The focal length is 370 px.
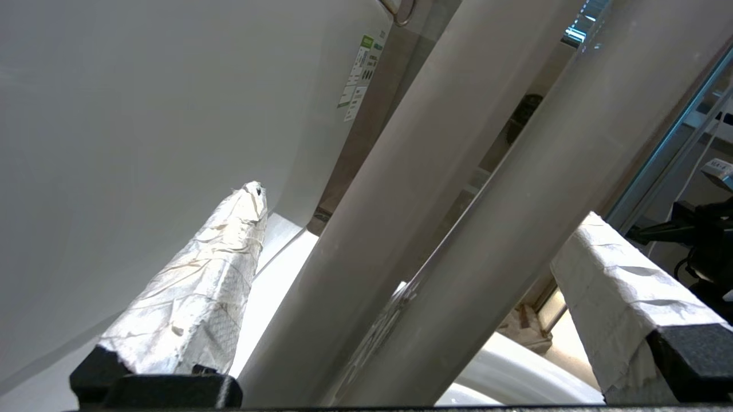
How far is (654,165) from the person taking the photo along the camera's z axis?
1.007 m

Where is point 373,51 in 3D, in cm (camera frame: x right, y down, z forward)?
(0.5, -15.5, 36.5)

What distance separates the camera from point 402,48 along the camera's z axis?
94.9 cm

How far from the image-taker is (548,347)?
1.043m

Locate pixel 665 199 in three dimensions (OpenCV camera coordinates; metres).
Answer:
(0.827, -0.025, 1.031)

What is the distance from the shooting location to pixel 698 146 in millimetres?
971

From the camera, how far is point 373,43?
0.355m

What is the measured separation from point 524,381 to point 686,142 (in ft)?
3.076

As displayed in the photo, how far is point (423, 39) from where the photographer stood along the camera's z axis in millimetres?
927

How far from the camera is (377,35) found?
355 millimetres

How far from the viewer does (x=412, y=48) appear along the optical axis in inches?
36.72

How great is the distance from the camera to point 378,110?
102.3cm

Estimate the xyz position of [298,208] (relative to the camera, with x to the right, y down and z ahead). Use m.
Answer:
(-0.075, -0.001, 0.402)
